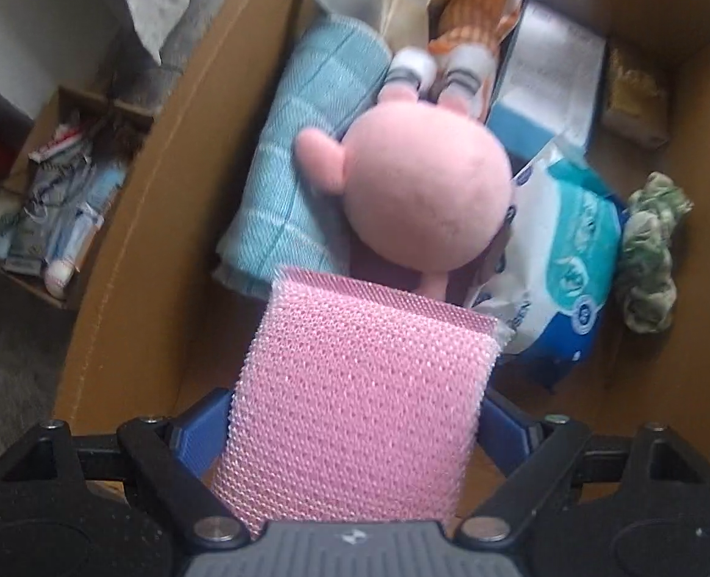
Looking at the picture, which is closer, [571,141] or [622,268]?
[622,268]

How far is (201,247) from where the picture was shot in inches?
8.73

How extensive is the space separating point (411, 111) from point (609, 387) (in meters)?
0.210

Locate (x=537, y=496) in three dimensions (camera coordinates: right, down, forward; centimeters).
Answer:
(2.9, 3.3, 6.3)

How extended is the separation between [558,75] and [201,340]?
29.3cm

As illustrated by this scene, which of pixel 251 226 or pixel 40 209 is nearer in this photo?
pixel 251 226

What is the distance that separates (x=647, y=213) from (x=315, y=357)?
0.697 feet

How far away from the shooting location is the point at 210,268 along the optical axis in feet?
0.789

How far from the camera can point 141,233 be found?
6.63 inches

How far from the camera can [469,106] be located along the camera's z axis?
239 millimetres

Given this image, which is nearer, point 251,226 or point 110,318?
point 110,318

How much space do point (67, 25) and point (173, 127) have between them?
628 mm

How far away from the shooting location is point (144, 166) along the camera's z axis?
16.7 centimetres

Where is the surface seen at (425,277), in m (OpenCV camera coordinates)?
(0.038, -0.006, 0.243)

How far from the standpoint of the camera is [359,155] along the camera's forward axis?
20.5 cm

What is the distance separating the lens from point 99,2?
1.805 feet

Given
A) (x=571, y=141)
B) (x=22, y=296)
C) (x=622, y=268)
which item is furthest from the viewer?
(x=22, y=296)

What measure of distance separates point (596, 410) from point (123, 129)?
71.1 centimetres

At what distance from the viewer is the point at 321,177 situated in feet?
0.677

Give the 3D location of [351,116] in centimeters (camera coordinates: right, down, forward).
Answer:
(-0.2, -8.6, 21.9)

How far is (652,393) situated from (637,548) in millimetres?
221

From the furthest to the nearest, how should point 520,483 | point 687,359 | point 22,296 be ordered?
point 22,296
point 687,359
point 520,483

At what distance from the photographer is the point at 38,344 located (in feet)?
2.076
